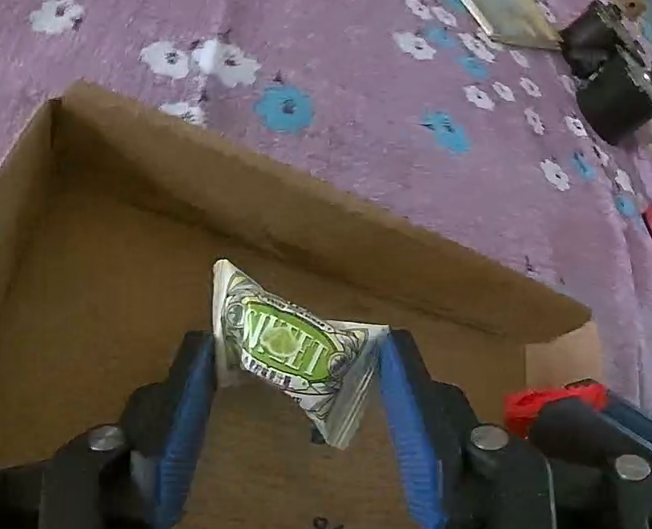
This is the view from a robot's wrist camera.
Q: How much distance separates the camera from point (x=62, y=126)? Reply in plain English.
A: The camera depth at point (x=62, y=126) is 11.3 cm.
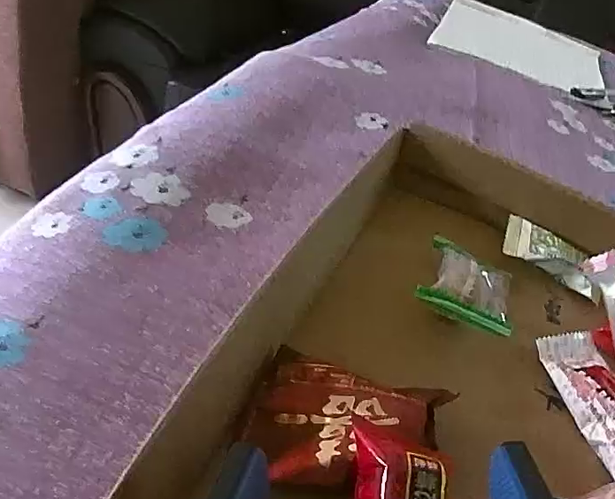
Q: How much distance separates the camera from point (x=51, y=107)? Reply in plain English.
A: The camera depth at point (x=51, y=107) is 121.1 cm.
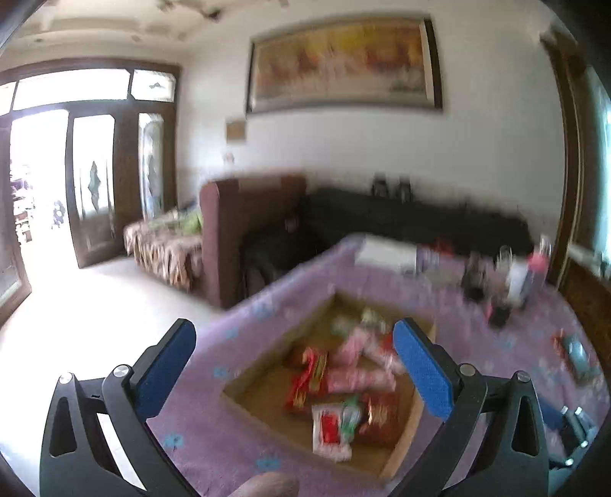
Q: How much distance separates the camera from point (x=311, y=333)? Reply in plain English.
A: The camera depth at point (x=311, y=333) is 36.6 cm.
